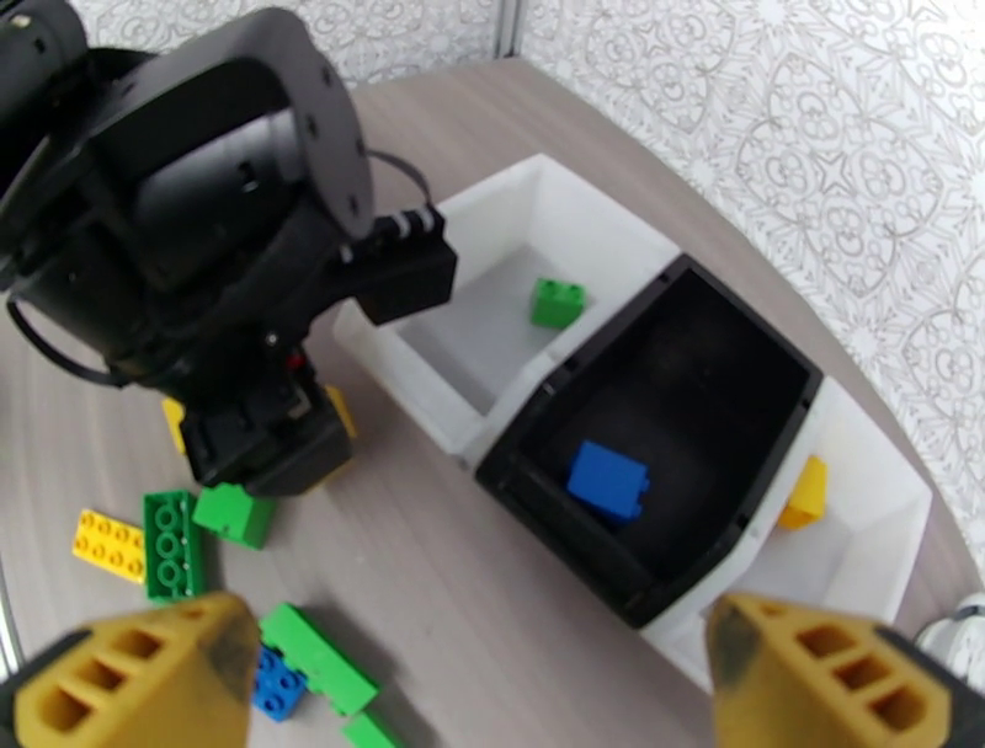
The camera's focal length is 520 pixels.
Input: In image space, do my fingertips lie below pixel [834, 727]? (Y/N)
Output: N
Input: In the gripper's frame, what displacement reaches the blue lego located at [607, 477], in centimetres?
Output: Right: 6.1 centimetres, then down: 8.3 centimetres, then forward: 15.4 centimetres
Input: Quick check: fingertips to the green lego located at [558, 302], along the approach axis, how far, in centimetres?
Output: 26.0 centimetres
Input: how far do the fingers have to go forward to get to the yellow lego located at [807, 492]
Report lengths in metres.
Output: 0.149 metres
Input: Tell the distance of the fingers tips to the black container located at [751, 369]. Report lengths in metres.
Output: 0.268 metres
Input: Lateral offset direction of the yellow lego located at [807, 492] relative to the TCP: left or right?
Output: Right
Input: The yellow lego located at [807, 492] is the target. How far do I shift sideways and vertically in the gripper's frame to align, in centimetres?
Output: Right: 19.7 centimetres, then down: 10.1 centimetres
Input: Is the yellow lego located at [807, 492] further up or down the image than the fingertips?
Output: Up
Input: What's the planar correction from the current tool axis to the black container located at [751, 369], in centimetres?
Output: Right: 16.4 centimetres, then down: 4.5 centimetres
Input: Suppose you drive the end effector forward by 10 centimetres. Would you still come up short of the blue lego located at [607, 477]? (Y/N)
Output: Y
